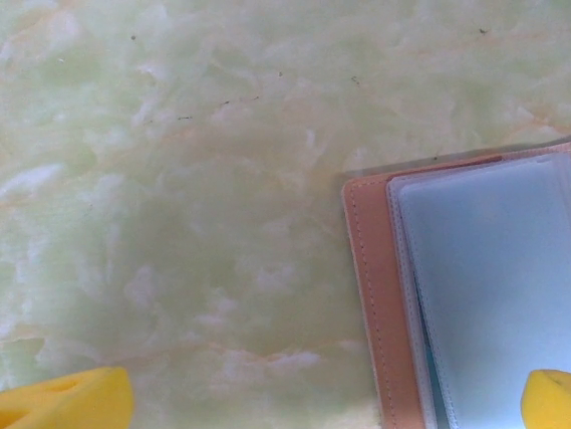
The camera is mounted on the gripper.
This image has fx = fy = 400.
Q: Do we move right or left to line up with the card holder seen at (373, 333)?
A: Right
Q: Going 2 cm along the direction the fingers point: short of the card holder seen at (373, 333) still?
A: Yep
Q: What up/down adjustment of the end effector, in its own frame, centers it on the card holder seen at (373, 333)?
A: Down 2.5 cm
